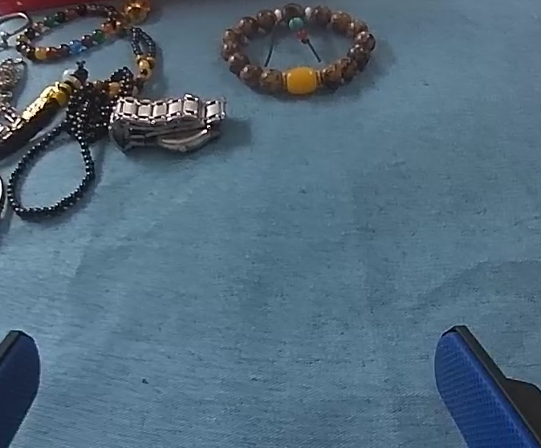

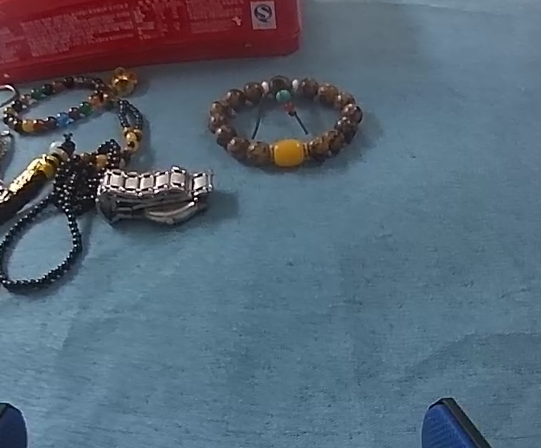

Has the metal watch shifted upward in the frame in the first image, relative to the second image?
yes
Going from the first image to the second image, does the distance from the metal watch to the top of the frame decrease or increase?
increase
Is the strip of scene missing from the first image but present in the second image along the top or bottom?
top
